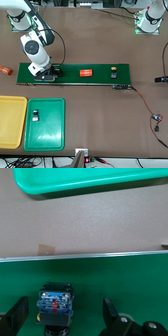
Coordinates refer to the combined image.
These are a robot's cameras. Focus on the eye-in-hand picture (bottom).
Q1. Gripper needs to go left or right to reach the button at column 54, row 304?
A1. Left.

